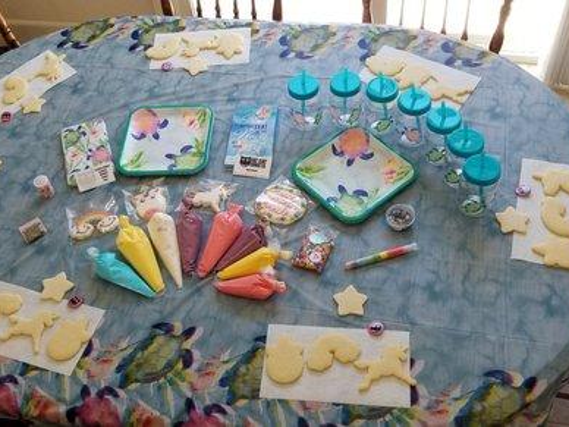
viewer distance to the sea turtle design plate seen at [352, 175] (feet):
7.8
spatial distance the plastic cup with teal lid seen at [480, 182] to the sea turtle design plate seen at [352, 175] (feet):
1.0
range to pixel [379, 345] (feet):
7.0
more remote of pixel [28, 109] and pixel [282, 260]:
pixel [28, 109]
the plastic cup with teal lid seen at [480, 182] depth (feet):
7.3
